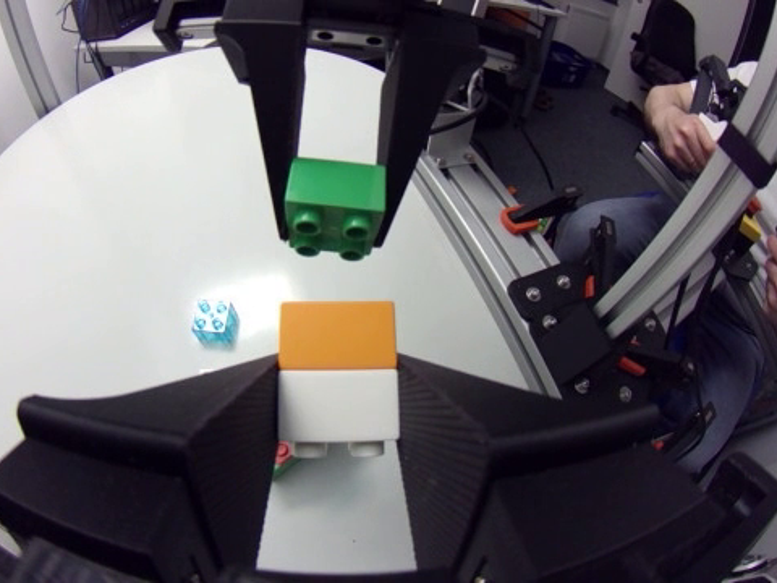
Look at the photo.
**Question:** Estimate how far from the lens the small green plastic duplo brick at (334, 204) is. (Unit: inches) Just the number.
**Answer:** 4.4

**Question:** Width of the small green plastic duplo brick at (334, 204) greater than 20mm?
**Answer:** yes

